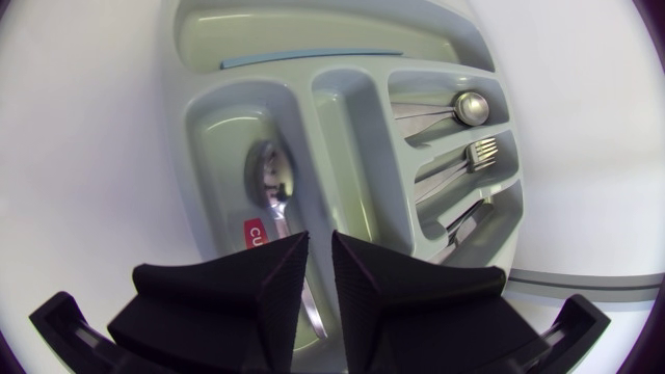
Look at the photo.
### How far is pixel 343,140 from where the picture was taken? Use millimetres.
157

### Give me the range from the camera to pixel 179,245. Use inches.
4.6

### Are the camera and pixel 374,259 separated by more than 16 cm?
No

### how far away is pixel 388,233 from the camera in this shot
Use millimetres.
153

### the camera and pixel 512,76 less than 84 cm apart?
Yes

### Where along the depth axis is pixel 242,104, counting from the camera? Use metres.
0.127

